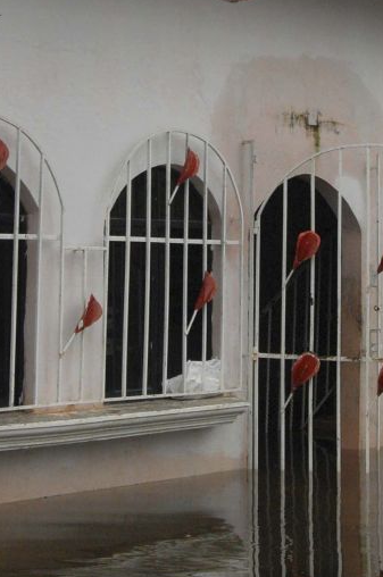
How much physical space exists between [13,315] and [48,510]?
1.01 m

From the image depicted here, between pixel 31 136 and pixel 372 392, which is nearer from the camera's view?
pixel 31 136

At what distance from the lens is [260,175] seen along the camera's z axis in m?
9.05

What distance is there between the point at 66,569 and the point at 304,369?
110 inches

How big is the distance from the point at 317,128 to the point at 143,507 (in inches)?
120

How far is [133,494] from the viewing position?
26.2 ft

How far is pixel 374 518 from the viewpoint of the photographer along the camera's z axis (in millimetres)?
7749

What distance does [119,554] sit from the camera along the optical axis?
657 cm

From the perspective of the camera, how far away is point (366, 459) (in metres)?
9.49

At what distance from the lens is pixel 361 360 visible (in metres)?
9.27

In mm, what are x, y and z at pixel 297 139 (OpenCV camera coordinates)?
(683, -965, 9324)

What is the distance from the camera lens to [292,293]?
35.0 feet

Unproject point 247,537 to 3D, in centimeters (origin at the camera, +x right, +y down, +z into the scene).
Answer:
(27, 121, 714)

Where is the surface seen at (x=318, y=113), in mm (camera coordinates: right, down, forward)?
(840, -1157, 9503)

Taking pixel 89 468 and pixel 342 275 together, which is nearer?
pixel 89 468

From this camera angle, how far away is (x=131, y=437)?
8.11 m

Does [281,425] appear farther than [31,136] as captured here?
Yes

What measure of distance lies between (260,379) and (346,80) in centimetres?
237

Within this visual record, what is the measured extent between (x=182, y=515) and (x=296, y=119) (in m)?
2.95

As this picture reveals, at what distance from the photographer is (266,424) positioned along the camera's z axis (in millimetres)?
10013

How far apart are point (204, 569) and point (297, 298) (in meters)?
4.54
